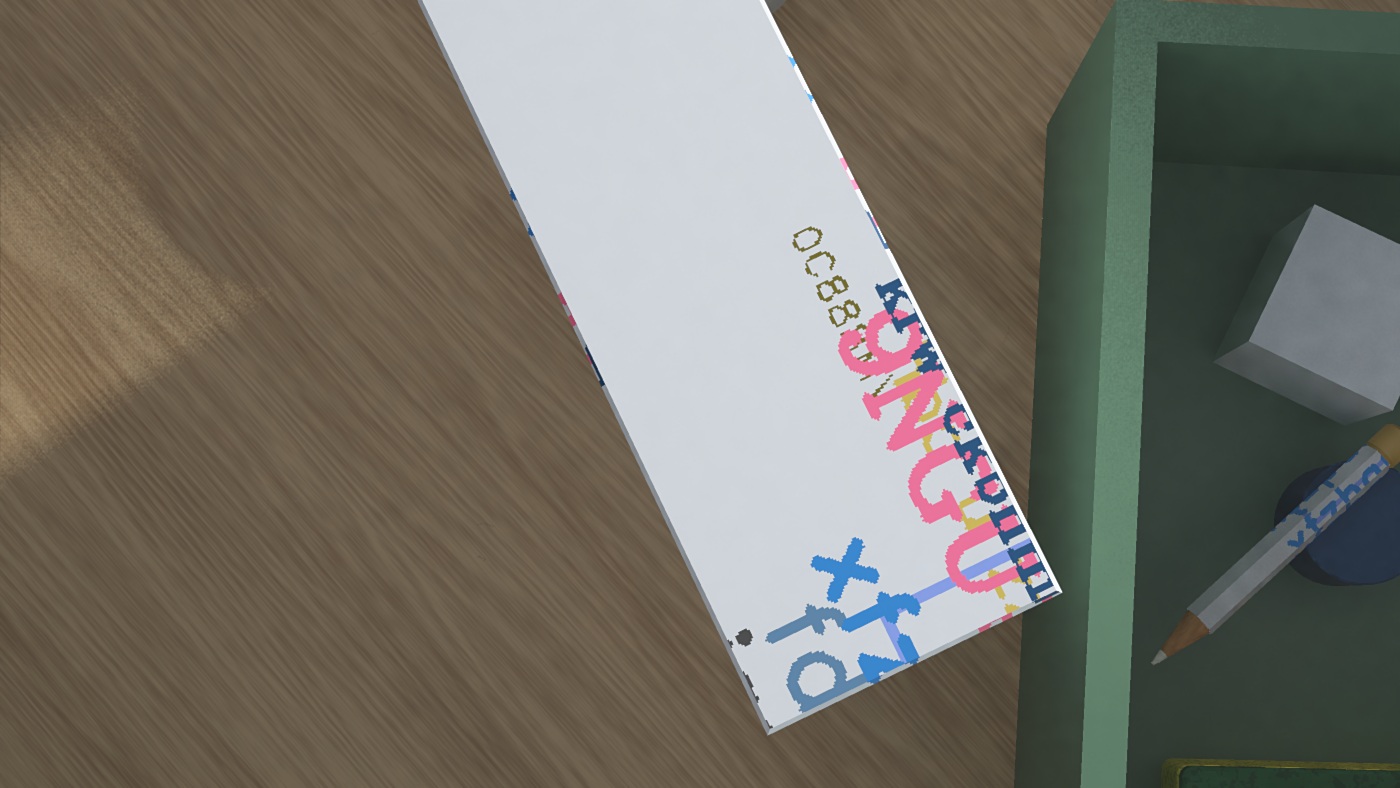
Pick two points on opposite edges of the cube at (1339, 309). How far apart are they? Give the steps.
True size ≈ 5.7 cm
Edge pixels: (1295, 401), (1376, 233)
Size in the image = sqrt((1376 - 1295)^2 + (401 - 233)^2) = 187 px
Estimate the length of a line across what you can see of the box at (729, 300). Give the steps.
True size ≈ 5.3 cm
Edge pixels: (592, 367), (879, 229)
Size in the image = sqrt((879 - 592)^2 + (367 - 229)^2) = 318 px
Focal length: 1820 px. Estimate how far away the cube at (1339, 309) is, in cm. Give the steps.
Distance from the camera = focal length * true size / size in the image = 1820 * 5.7 / 187 = 55.5 cm
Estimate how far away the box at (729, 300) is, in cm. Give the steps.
Distance from the camera = focal length * true size / size in the image = 1820 * 5.3 / 318 = 30.3 cm
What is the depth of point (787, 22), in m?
0.58
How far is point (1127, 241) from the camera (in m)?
0.44
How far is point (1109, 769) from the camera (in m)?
0.43
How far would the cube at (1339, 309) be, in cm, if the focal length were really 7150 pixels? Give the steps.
Distance from the camera = focal length * true size / size in the image = 7150 * 5.7 / 187 = 217.9 cm
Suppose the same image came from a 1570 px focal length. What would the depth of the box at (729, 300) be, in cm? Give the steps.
Distance from the camera = focal length * true size / size in the image = 1570 * 5.3 / 318 = 26.2 cm
